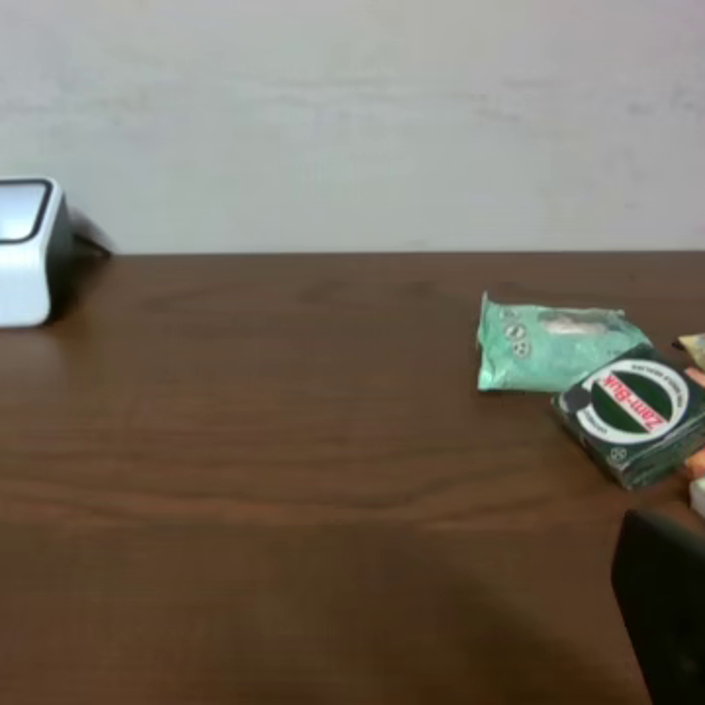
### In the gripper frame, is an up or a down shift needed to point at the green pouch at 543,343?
down

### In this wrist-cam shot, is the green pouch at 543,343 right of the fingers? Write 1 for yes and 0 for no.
1

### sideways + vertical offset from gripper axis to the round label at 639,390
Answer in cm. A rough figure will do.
right by 20 centimeters / down by 10 centimeters

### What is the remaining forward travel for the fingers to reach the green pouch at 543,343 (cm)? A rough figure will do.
roughly 30 centimeters

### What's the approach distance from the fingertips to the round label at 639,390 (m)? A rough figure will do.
roughly 0.24 meters

